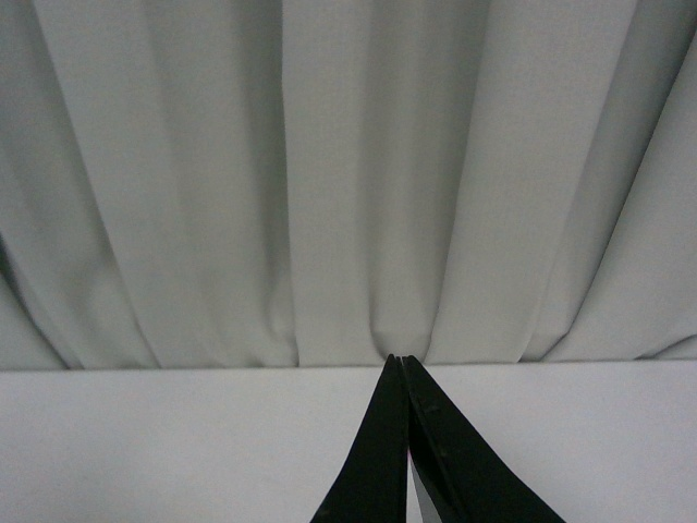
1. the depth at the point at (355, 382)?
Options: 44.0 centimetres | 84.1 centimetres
44.0 centimetres
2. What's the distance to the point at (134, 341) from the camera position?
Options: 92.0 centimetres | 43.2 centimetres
43.2 centimetres
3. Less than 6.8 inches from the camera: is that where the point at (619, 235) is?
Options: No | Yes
No
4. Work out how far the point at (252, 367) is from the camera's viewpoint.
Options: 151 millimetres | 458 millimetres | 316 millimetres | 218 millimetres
458 millimetres
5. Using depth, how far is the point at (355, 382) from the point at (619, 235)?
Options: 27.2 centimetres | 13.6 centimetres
27.2 centimetres
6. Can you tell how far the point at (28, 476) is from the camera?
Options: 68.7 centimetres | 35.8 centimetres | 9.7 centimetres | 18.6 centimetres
35.8 centimetres
